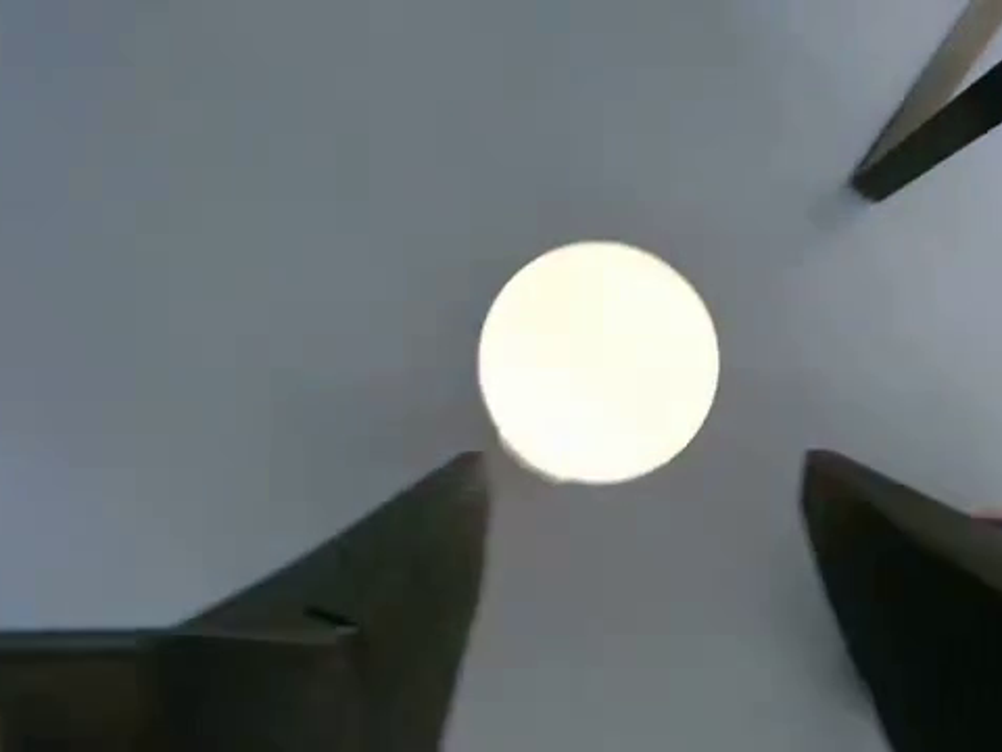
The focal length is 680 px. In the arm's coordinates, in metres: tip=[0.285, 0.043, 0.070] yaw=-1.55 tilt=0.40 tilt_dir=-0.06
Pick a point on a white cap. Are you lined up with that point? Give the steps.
White cap: pixel (602, 360)
Spot straight below the gripper: (653, 478)
Gap right in the picture ≈ -0.010 m
Gap up in the picture ≈ 0.021 m
Picture right, in the arm's axes = (cos(yaw), sin(yaw)) = (cos(-1.55), sin(-1.55)) = (0.021, -1.000)
Picture up, in the arm's axes = (-sin(yaw), cos(yaw)) = (1.000, 0.021)
Move = gap right × picture right + gap up × picture up = -0.010 × (0.021, -1.000) + 0.021 × (1.000, 0.021) = (0.021, 0.010) m
New position = tip + move = (0.285, 0.043) + (0.021, 0.010) = (0.306, 0.053) m
Distance to move = √(0.021² + 0.010²) = 0.023 m
Lined up (within 0.02 m)? 0.023 ≥ 0.02, so no
